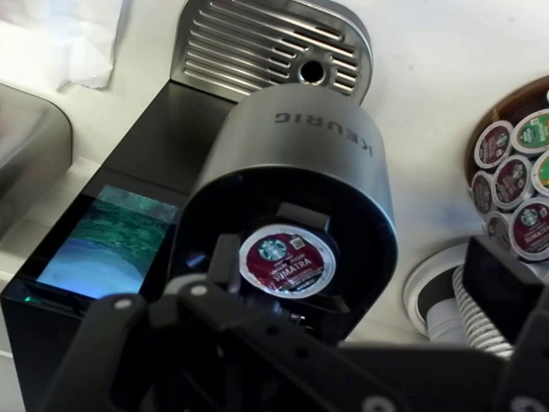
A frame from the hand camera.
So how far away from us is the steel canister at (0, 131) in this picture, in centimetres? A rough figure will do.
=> around 46 centimetres
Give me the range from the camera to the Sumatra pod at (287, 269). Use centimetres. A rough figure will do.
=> around 22 centimetres
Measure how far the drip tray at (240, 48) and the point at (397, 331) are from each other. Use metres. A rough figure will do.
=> around 0.56 metres
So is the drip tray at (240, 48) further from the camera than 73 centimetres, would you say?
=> no
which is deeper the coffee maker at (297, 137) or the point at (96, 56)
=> the point at (96, 56)
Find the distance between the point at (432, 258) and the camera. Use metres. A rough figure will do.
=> around 0.60 metres
